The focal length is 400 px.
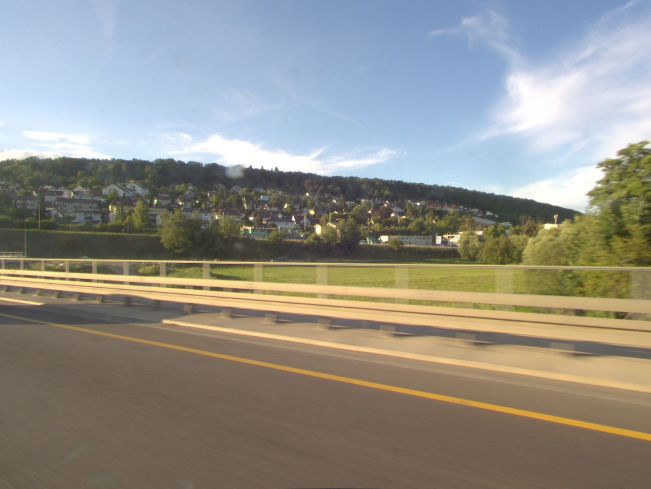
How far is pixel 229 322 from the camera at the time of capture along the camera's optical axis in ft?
28.0

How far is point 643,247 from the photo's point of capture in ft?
102

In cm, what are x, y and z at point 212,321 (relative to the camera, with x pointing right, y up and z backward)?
(-247, -161, -877)

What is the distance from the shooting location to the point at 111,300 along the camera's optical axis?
1234cm

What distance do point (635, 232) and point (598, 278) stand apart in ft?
22.3

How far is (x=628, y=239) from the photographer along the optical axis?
107 ft

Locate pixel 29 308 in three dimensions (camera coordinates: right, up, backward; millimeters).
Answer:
(-8383, -1745, -11413)

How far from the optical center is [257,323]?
8.40 metres

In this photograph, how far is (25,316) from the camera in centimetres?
1004

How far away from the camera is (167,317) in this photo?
932 cm

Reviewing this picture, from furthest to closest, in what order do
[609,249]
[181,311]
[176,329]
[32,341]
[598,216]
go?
[598,216]
[609,249]
[181,311]
[176,329]
[32,341]

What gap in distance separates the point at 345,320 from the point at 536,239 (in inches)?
1707

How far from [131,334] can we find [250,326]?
7.37 ft

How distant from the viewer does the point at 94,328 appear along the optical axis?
837cm

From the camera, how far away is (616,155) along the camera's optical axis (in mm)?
36788

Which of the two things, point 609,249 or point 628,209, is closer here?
point 628,209

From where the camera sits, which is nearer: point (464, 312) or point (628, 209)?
point (464, 312)

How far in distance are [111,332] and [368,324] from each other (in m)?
5.10

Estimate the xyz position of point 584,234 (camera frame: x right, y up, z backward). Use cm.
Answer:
(2461, 91, -3758)

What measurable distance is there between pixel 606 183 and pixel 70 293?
4426 cm

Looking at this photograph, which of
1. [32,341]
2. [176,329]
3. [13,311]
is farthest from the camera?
[13,311]

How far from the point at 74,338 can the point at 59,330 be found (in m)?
1.19

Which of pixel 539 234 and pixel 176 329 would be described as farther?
pixel 539 234
